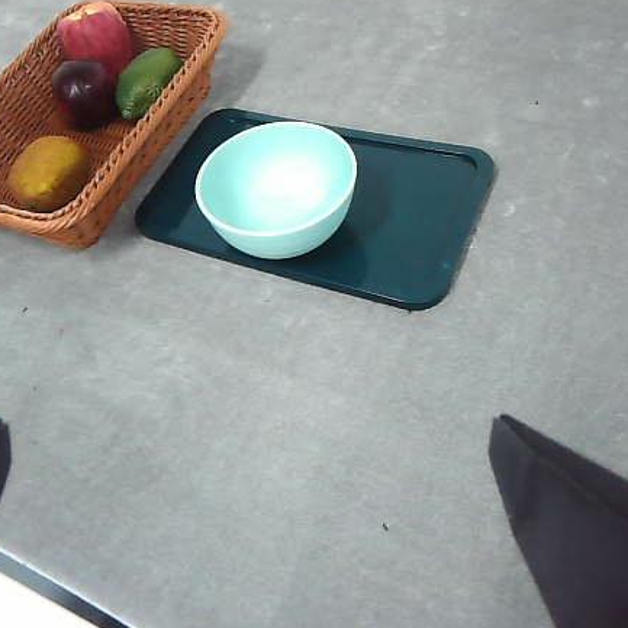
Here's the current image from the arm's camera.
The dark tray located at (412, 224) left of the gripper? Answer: no
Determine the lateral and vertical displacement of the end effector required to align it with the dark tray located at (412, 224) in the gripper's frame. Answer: Right: 12.4 centimetres, down: 6.8 centimetres.
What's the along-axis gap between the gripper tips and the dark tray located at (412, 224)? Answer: Approx. 37.6 centimetres.
